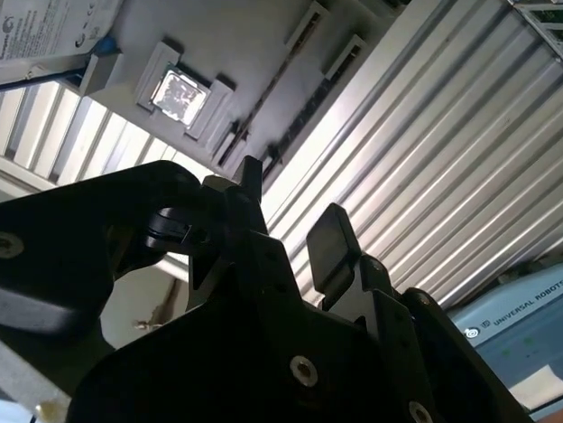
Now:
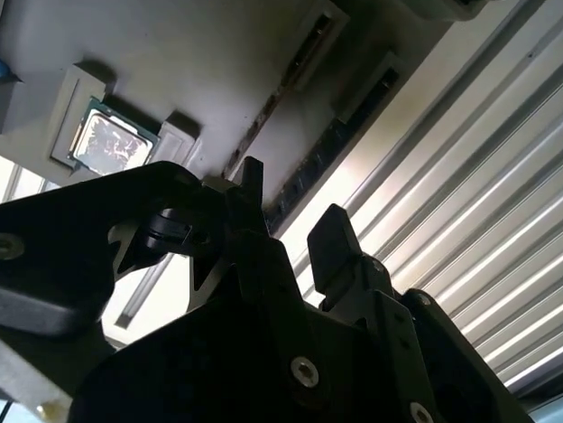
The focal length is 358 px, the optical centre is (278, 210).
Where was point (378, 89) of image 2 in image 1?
[349, 57]
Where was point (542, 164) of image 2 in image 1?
[462, 114]
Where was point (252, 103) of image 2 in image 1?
[270, 69]
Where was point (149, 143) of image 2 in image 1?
[203, 93]
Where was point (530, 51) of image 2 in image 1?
[447, 37]
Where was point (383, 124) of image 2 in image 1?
[355, 84]
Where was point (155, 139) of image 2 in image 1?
[208, 91]
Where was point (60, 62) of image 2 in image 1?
[149, 40]
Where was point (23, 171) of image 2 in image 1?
[113, 115]
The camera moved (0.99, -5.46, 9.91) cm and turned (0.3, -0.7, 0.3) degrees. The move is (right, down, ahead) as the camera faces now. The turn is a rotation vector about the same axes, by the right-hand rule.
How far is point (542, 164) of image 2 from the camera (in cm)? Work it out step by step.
Same point in image 1: (462, 114)
Lens distortion: small
Corrected for the turn = (462, 114) rotated by (-0.3, 0.7, -0.3) degrees = (467, 114)
Parallax in x = 467 - 542 = -75 px
Pixels from centre = 467 - 278 = 189 px
Depth = (focal length · move right - pixels from centre · move ahead) / parallax = (358 · 0.99 - 189 · 9.91) / (-75) = (354.42 - 1872.99) / (-75) = -1518.57 / (-75) = 20.2 cm
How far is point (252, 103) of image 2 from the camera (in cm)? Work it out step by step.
Same point in image 1: (270, 69)
Lens distortion: small
Corrected for the turn = (270, 69) rotated by (-0.3, 0.7, -0.3) degrees = (274, 71)
Parallax in y = 71 - 103 = -32 px
Pixels from centre = 71 - 210 = -139 px
Depth = (focal length · move down - pixels from centre · move ahead) / parallax = (358 · (-5.46) - (-139) · 9.91) / (-32) = (-1954.68 - (-1377.49)) / (-32) = -577.19 / (-32) = 18.0 cm
